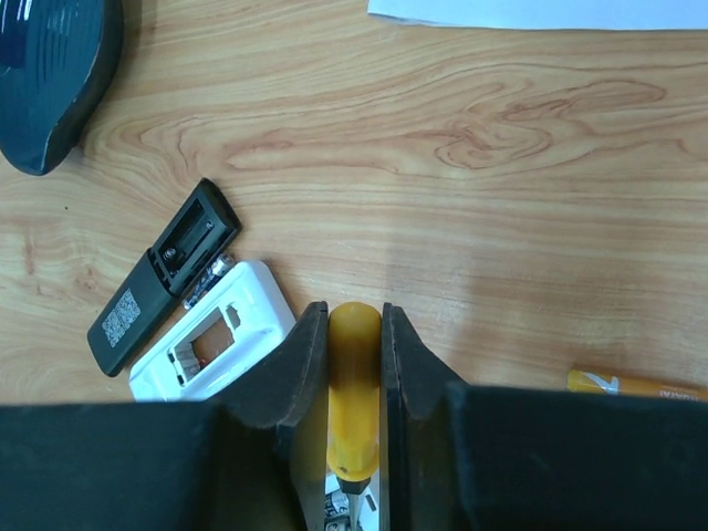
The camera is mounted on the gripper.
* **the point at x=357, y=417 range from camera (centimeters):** 13.6
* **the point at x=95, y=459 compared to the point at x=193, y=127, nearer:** point at x=95, y=459
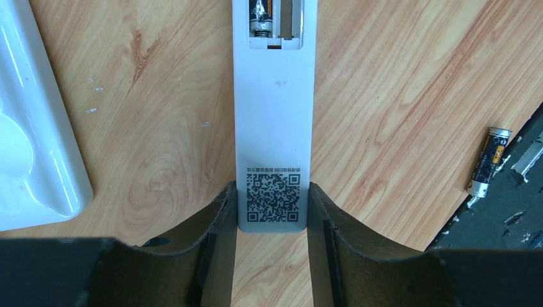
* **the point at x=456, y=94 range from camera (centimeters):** 15.6
